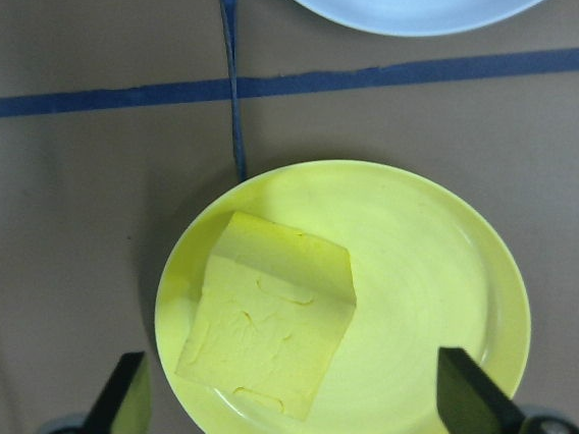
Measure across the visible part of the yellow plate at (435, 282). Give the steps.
Physical size: about 19.2 cm
Edges: (157, 296), (527, 296)
Apparent size = 527 - 157 = 370 px
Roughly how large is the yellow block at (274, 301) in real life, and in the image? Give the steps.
Physical size: about 8.2 cm
Edges: (241, 395), (300, 232)
Apparent size = sqrt((300 - 241)^2 + (395 - 232)^2) = 173 px
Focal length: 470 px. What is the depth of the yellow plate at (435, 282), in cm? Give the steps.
Depth = focal length * physical size / apparent size = 470 * 19.2 / 370 = 24.4 cm
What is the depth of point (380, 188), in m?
0.241
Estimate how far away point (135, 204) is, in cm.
27.3
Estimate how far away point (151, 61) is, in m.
0.253
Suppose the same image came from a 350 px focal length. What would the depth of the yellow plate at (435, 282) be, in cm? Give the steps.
Depth = focal length * physical size / apparent size = 350 * 19.2 / 370 = 18.2 cm
